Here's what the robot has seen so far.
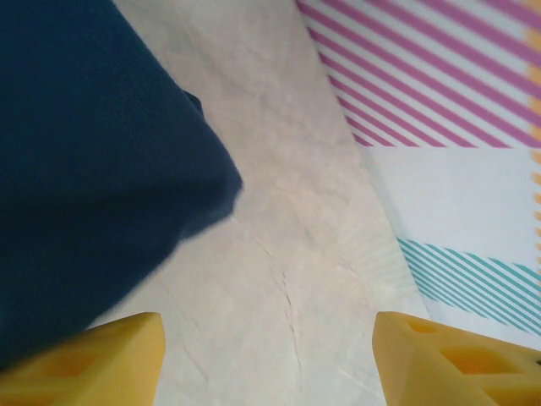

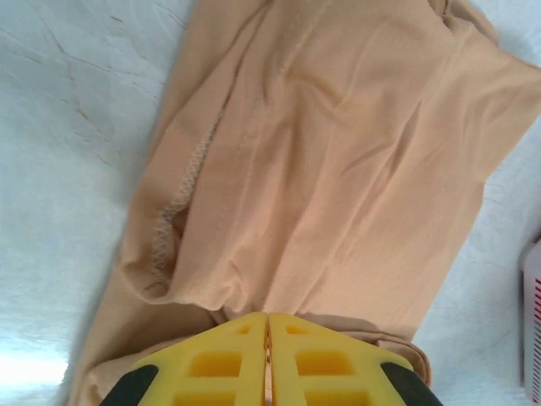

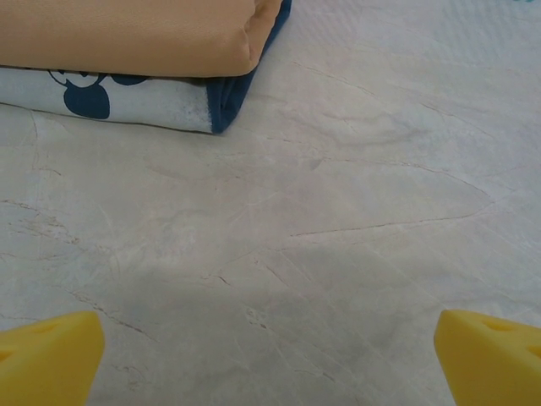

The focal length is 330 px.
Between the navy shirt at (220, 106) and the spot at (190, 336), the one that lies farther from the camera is the navy shirt at (220, 106).
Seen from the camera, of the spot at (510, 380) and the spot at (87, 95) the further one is the spot at (87, 95).
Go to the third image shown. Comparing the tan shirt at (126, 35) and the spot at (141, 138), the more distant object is the spot at (141, 138).
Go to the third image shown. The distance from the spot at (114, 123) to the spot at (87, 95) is 24 millimeters.
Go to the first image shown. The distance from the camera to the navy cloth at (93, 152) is 90 millimeters.
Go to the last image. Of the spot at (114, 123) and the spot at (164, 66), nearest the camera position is the spot at (164, 66).
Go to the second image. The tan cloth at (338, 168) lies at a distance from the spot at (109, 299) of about 102 millimeters.
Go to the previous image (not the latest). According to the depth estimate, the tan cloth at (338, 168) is 140 millimeters from the camera.
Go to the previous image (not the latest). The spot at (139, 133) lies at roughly 108 millimeters from the camera.
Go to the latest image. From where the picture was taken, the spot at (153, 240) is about 164 millimeters away.
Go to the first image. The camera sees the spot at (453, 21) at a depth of 110 millimeters.
